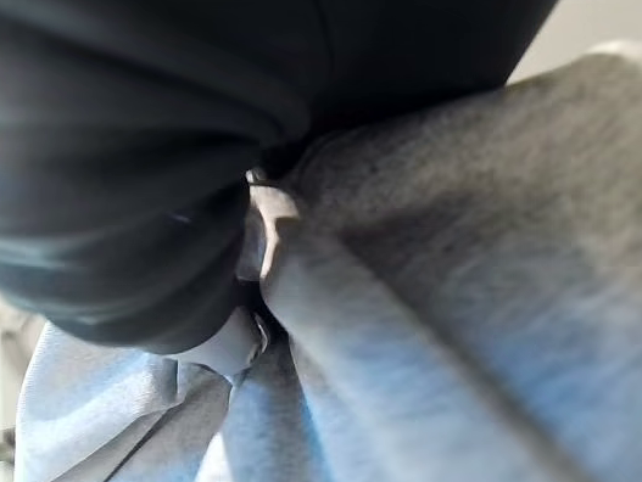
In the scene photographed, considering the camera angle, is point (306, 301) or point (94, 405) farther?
point (94, 405)

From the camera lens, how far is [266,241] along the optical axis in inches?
3.30

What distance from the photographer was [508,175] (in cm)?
7.6

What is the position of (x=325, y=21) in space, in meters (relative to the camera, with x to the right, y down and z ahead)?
(0.001, -0.027, 0.049)

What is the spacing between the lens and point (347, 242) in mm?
83

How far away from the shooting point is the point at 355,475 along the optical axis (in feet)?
0.212

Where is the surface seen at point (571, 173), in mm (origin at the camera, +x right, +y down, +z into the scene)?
(46, -12, 72)

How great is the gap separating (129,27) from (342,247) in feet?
0.177

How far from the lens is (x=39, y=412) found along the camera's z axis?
12.8 centimetres

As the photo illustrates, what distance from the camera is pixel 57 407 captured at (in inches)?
4.99

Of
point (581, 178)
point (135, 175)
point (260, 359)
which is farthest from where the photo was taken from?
point (260, 359)

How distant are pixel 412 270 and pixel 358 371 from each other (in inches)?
0.89

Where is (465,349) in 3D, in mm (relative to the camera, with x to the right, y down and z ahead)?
(25, 19, 65)

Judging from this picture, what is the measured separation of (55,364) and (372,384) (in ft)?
0.394

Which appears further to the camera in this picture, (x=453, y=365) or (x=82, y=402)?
(x=82, y=402)

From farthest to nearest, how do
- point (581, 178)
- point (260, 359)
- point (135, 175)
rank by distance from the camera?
1. point (260, 359)
2. point (581, 178)
3. point (135, 175)

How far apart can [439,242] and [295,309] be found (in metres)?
0.032

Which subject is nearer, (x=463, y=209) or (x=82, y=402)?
(x=463, y=209)

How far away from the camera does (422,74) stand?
0.221 feet

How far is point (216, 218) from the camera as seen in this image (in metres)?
0.061

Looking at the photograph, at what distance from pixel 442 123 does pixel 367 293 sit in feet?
0.123

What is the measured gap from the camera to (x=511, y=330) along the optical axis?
0.211ft
